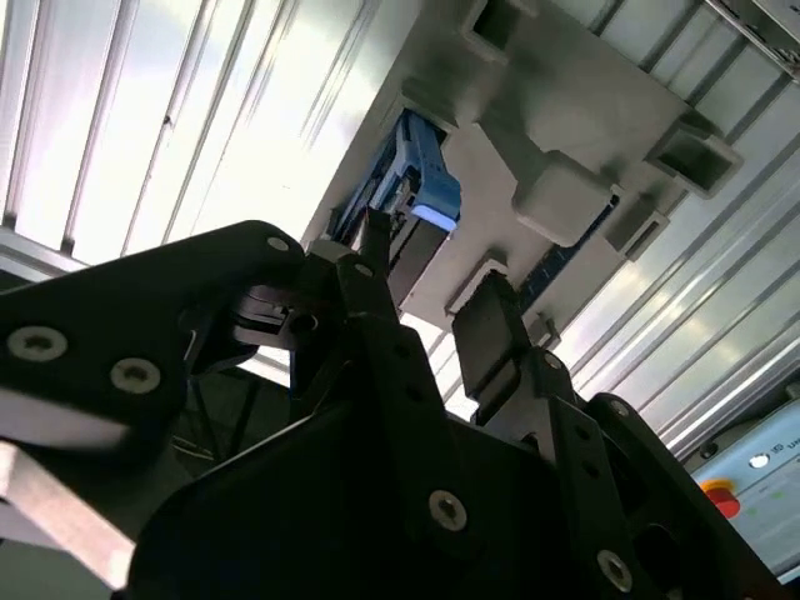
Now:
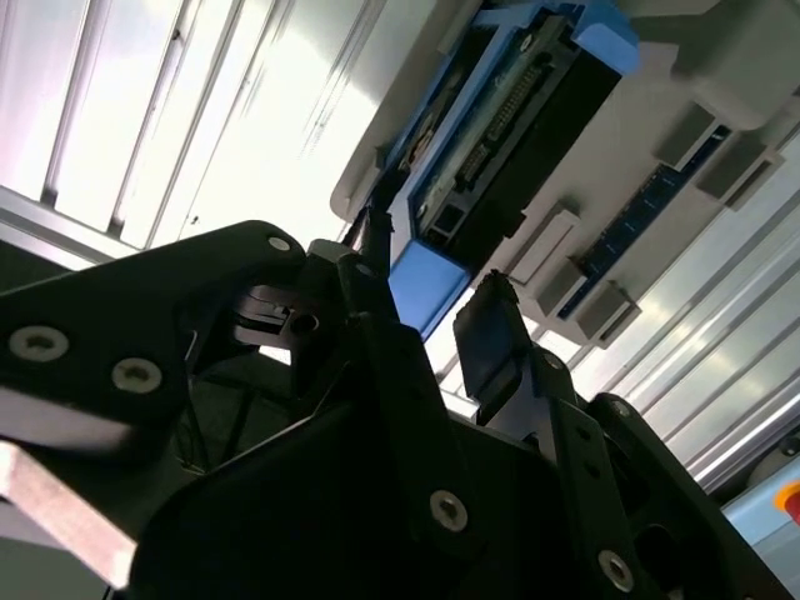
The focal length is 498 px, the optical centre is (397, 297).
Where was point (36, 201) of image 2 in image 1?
[57, 250]
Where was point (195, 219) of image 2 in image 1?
hidden
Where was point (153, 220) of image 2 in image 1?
hidden
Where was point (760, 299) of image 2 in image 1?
[674, 326]
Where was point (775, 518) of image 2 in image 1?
hidden
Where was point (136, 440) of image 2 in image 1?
on the gripper
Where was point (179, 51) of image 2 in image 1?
[169, 132]
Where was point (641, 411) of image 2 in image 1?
hidden
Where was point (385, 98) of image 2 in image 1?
[338, 168]
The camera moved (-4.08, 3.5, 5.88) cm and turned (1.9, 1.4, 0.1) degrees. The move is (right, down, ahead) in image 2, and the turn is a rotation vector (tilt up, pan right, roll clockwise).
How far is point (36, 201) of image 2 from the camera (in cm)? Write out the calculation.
In image 1: (57, 250)
Lens distortion: small
Without the rotation = (57, 250) rotated by (-1.9, -1.4, -0.1) degrees = (40, 267)
Shift in y = 267 − 201 = 66 px
Pixels from centre = 267 − 297 = -30 px
Depth = (focal length × move down − pixels from centre × move ahead) ÷ shift = (498 × 3.5 − (-30) × 5.88) ÷ 66 = (1743 − (-176.4)) ÷ 66 = 1919.4 ÷ 66 = 29.1 cm
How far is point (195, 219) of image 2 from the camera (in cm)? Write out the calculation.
In image 1: hidden, so can't triangulate
Estimated depth ≈ 30.8 cm
